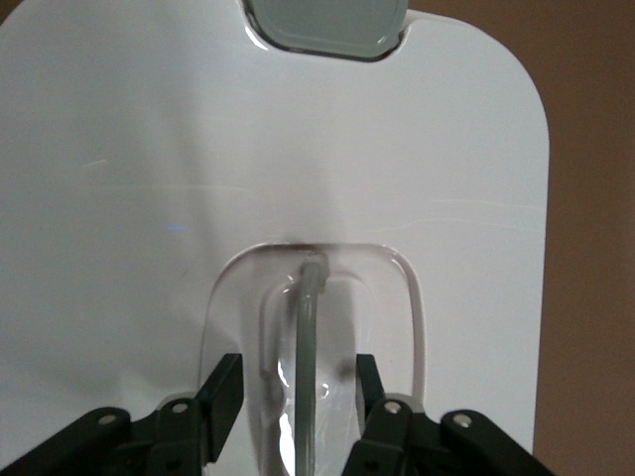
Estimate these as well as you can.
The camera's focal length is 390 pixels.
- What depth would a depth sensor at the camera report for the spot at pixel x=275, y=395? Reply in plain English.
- Estimated at 6.5 inches.
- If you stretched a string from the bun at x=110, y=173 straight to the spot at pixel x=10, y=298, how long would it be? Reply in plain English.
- This photo doesn't show any bun.
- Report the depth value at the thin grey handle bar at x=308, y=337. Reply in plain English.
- It's roughly 6.1 inches from the lens.
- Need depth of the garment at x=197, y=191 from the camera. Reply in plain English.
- I can't spot any garment.
